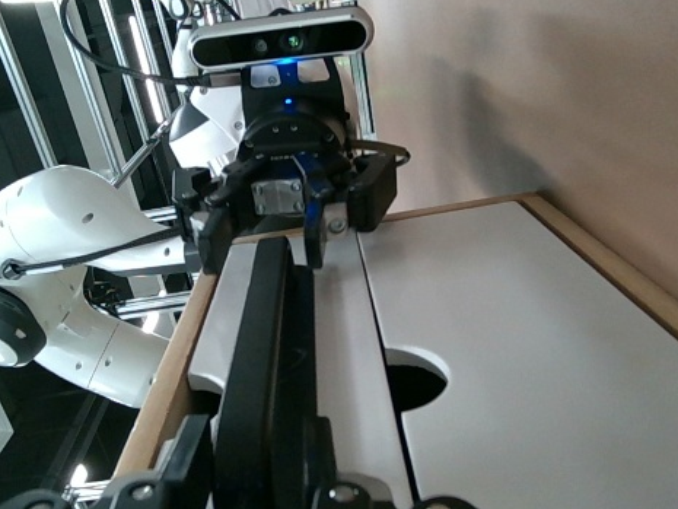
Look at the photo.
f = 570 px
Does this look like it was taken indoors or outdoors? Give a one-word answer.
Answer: Indoors
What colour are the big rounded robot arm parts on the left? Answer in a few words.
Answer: Mostly white.
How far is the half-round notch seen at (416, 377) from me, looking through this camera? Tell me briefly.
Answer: From the viewpoint of this photo, the half-round notch seen at (416, 377) is 8.9 inches away.
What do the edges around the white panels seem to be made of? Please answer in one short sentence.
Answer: They seem to be made of wood.
